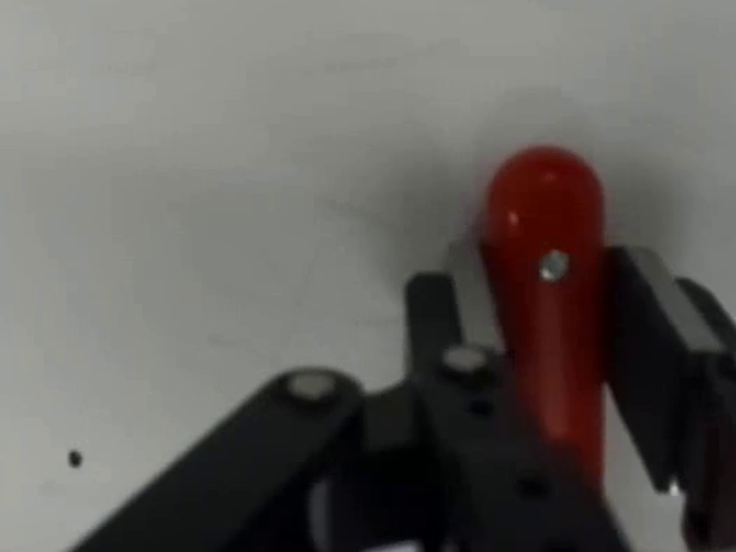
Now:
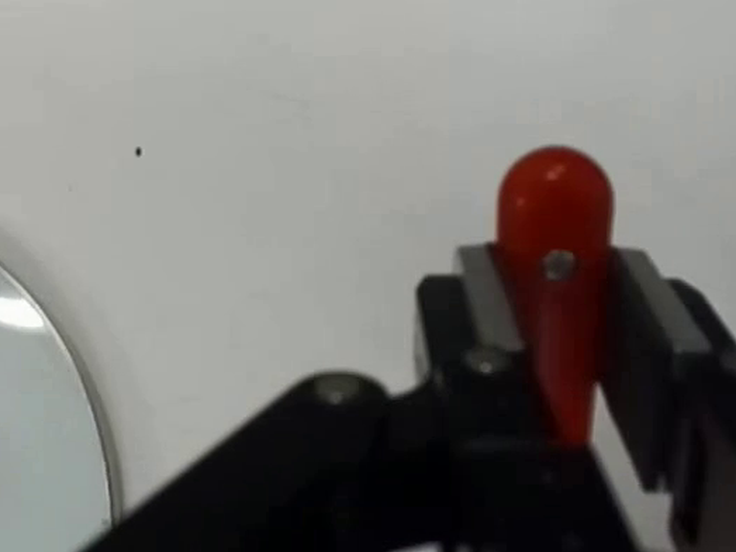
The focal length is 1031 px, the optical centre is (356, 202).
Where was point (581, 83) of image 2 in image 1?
out of view
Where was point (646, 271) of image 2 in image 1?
on the gripper
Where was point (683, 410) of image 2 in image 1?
on the gripper
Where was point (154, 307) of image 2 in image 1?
out of view
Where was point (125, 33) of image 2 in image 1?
out of view
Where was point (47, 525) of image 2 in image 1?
out of view
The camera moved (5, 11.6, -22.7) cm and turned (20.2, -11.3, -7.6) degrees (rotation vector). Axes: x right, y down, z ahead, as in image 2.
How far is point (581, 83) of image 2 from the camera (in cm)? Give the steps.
Same point in image 1: out of view, so can't triangulate
Depth ≈ 35.7 cm
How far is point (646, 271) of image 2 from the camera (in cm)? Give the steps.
Same point in image 1: it moves with the camera, so can't triangulate
Depth ≈ 15.6 cm
